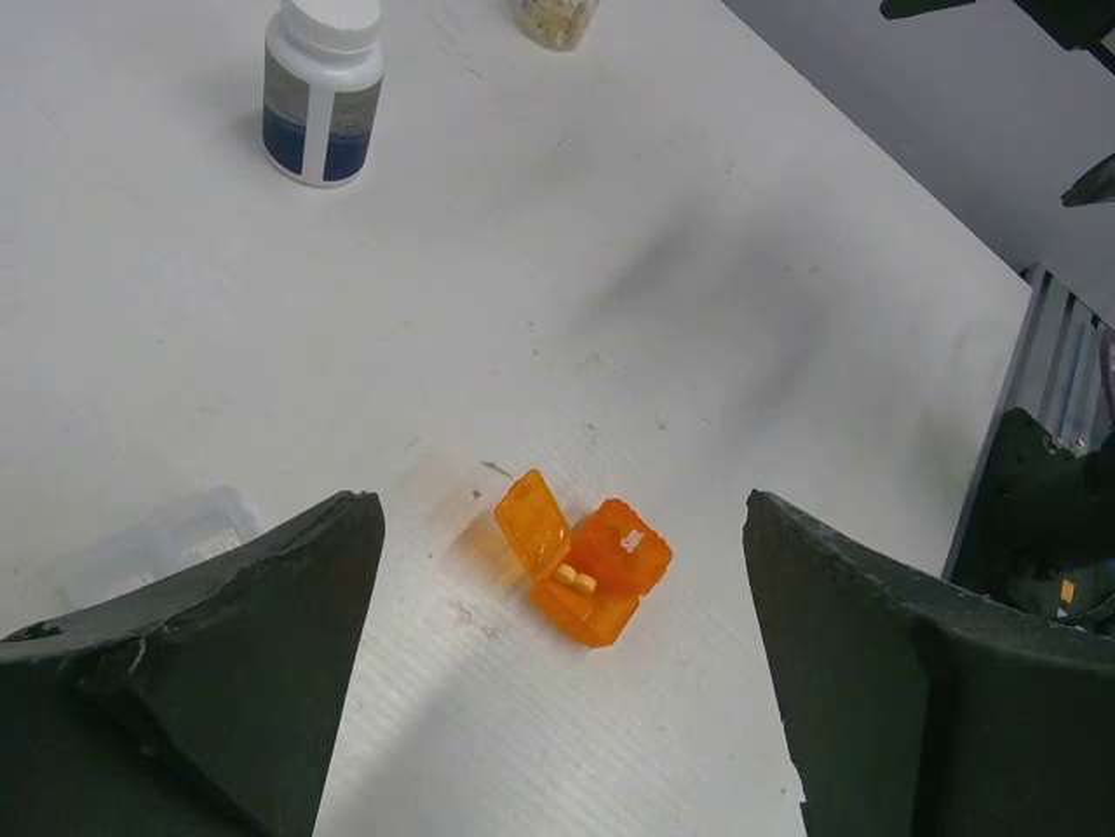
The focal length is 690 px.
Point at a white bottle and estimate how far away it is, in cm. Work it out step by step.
Pixel: (323, 65)
Opposite edges: (263, 93), (378, 93)
Apparent span = 378 − 263 = 115 px
Real span ≈ 5.1 cm
Depth = focal length × real span / apparent span = 690 × 5.1 / 115 = 30.6 cm
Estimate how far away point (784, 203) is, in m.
0.494
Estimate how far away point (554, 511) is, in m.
0.280
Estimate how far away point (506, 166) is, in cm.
40.0
